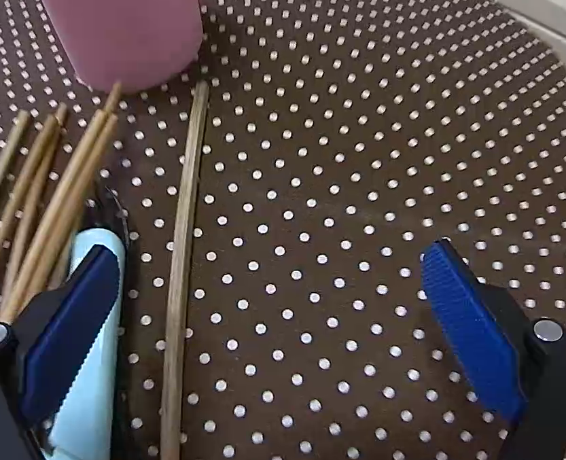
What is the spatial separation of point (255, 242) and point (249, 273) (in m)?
0.014

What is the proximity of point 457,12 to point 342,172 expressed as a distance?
161 millimetres

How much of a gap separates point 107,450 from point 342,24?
246 mm

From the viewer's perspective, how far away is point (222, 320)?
0.526ft

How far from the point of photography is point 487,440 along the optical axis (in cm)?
14.0

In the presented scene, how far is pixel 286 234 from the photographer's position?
175 millimetres

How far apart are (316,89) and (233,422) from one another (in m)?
0.163

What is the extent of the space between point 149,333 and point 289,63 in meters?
0.155

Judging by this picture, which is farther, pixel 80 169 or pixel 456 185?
pixel 456 185

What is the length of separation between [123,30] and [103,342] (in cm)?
13.6

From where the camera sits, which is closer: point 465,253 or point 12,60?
point 465,253

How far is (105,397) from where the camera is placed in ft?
0.436

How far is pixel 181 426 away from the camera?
0.466 feet

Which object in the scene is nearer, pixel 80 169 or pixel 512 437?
pixel 512 437

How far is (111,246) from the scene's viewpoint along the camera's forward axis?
15.3 cm

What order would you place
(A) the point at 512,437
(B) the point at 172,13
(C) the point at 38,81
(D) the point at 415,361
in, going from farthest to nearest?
(C) the point at 38,81, (B) the point at 172,13, (D) the point at 415,361, (A) the point at 512,437

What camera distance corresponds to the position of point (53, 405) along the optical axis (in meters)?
0.073

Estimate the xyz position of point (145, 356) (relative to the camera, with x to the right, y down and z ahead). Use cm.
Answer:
(-5.2, 5.1, 15.3)

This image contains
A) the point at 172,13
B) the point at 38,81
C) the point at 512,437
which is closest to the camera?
the point at 512,437

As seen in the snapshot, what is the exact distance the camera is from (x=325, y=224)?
17.9 cm

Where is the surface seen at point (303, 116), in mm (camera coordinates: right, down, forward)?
(10, -56, 201)

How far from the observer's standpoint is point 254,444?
0.140 meters

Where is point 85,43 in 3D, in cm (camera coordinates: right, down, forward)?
(-9.6, -8.6, 17.2)
